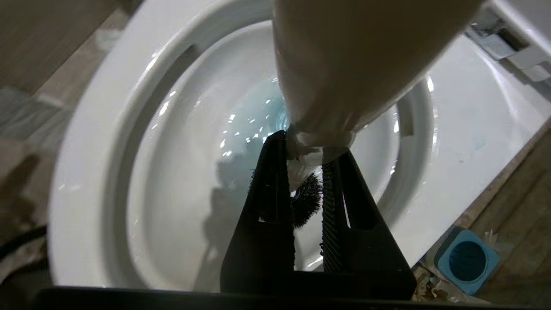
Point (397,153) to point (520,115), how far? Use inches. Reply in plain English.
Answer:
Point (520,115) lies at a distance from point (397,153) of about 5 in.
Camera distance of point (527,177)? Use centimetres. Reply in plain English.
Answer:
Point (527,177) is at a depth of 71 cm.
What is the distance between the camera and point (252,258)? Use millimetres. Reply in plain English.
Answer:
Point (252,258) has a depth from the camera of 74 mm.
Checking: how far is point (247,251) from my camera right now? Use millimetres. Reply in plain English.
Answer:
From the viewpoint of this photo, point (247,251) is 75 mm away.
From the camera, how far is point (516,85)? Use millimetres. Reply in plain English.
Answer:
The z-distance from the camera to point (516,85) is 285 mm.
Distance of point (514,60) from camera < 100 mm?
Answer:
no
